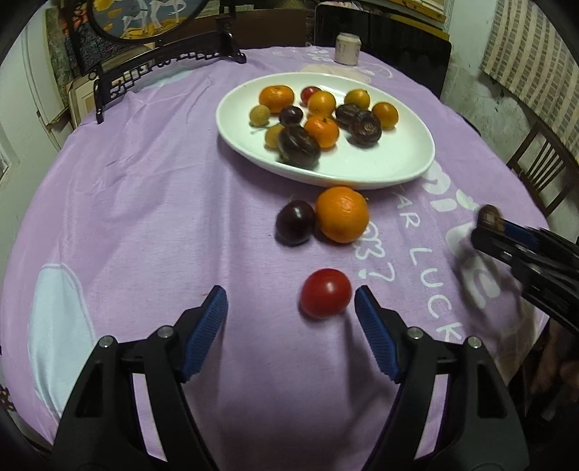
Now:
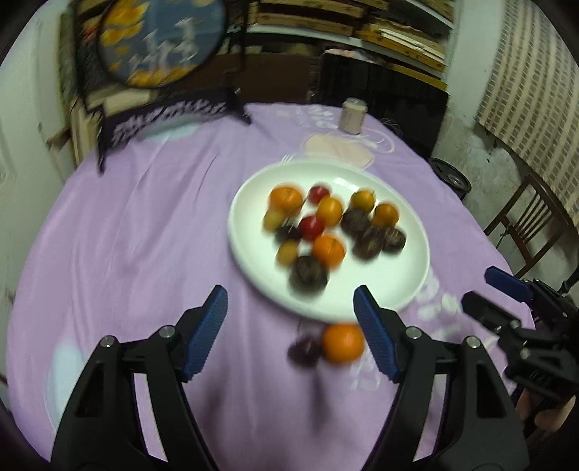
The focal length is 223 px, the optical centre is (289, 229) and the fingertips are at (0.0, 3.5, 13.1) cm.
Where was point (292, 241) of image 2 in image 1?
[282, 124]
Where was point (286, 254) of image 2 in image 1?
[275, 130]
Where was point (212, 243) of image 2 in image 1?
[202, 141]
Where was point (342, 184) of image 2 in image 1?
[335, 88]
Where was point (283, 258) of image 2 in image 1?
[272, 136]
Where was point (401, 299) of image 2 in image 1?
[407, 173]
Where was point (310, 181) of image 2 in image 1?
[302, 85]
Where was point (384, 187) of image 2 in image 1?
[380, 92]
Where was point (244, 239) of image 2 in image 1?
[232, 129]
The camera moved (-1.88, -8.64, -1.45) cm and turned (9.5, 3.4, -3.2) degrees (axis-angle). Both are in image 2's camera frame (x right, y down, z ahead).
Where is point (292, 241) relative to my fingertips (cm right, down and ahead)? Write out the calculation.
In image 1: (282, 124)
Lens distortion: too large to triangulate
Depth by eye ≈ 24.3 cm
Right of the camera = (x - centre x) · depth / focal length = (292 - 289) · 24.3 / 223 = 0.3 cm
Down from the camera = (y - centre y) · depth / focal length = (241 - 229) · 24.3 / 223 = 1.3 cm
From the fingertips = (right, down, depth) - fingertips = (0.3, 1.3, 24.3) - (0.0, 3.5, 13.1) = (0.3, -2.2, 11.2) cm
If I closed now, would that point be between the fingertips? no
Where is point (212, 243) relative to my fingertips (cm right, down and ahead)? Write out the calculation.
In image 1: (202, 141)
Lens distortion: too large to triangulate
Depth by eye ≈ 25.4 cm
Right of the camera ≈ -9.1 cm
Down from the camera ≈ 1.6 cm
From the fingertips = (right, down, depth) - fingertips = (-9.1, 1.6, 25.4) - (0.0, 3.5, 13.1) = (-9.1, -1.9, 12.3) cm
If I closed now, would that point be between the fingertips? no
